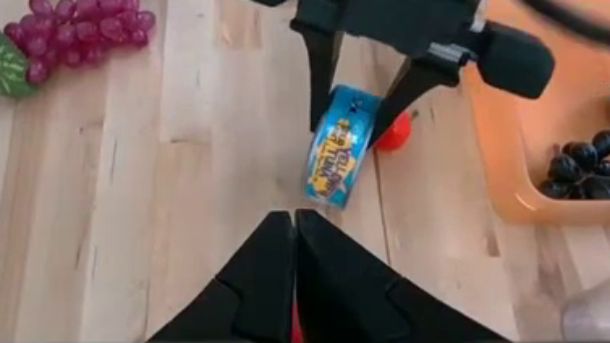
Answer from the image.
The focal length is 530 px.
how much deeper in the frame is the surface at column 193, row 118 than the surface at column 526, row 89
Round it. Answer: In this image, the surface at column 193, row 118 is behind the surface at column 526, row 89 by roughly 13 centimeters.
Seen from the camera, which is farther off, the surface at column 406, row 220 or the surface at column 405, row 80? Answer: Ranking the surface at column 406, row 220 and the surface at column 405, row 80 by depth, the farther comes out as the surface at column 406, row 220.
Depth reading at the surface at column 581, row 128? Round it. Answer: The camera's distance to the surface at column 581, row 128 comes out to 47 centimeters.
In three-dimensional space, how far apart are the surface at column 581, row 238 and the surface at column 193, row 118? Round it. Answer: The surface at column 581, row 238 and the surface at column 193, row 118 sit about 32 centimeters from each other.
From this vantage point, how far off is the surface at column 164, row 306? Round it. Answer: The image puts the surface at column 164, row 306 at a depth of 37 centimeters.
depth from camera for the surface at column 581, row 238
Round it. Answer: The z-distance from the camera to the surface at column 581, row 238 is 43 centimeters.
